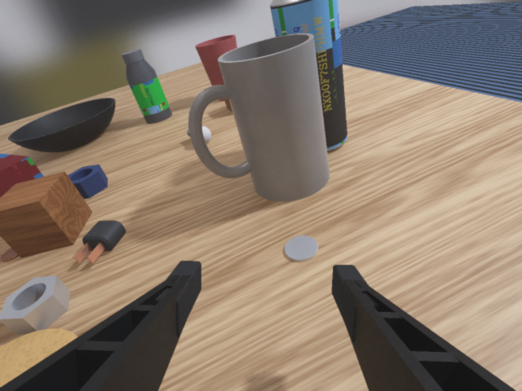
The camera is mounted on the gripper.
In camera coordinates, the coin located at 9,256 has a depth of 27.2 centimeters.
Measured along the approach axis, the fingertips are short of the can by 14.4 centimeters.
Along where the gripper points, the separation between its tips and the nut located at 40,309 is 5.6 centimeters.
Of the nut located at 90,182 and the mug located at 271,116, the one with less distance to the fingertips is the mug.
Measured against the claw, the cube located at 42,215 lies left.
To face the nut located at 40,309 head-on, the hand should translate 14.1 centimeters to the left and 4.8 centimeters down.
